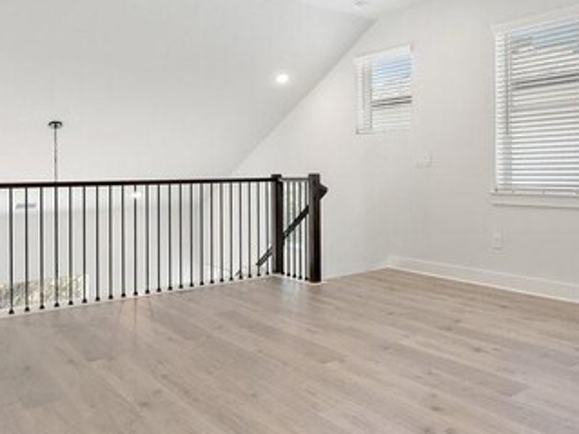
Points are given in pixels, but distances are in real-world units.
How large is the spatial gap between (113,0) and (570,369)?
423cm

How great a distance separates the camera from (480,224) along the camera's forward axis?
4.65 meters

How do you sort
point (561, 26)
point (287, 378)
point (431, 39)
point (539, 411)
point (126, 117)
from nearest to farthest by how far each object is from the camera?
point (539, 411) → point (287, 378) → point (561, 26) → point (431, 39) → point (126, 117)

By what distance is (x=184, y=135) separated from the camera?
697cm

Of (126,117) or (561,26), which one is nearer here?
(561,26)

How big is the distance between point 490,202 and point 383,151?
140 centimetres

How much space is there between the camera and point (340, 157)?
6.23 m

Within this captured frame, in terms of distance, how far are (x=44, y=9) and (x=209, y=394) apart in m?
3.44

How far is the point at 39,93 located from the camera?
553 cm

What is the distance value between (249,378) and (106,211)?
623 centimetres

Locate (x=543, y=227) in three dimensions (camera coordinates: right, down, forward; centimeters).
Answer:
(199, 9, 416)

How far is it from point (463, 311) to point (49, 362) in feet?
8.45

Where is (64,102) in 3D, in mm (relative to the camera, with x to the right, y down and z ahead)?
(-2157, -1142, 5744)

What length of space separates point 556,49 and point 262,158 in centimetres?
448

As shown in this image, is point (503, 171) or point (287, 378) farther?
point (503, 171)

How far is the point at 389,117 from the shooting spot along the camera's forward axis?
18.3 ft

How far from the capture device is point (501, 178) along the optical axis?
4.47m

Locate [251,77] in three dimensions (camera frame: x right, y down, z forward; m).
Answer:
(-0.39, -1.55, 6.15)

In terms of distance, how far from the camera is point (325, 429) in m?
2.32

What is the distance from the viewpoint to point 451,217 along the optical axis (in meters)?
4.91

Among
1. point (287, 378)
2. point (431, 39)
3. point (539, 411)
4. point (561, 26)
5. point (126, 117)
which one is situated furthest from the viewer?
point (126, 117)

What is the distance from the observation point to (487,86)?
447 centimetres

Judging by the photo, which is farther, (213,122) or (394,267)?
(213,122)
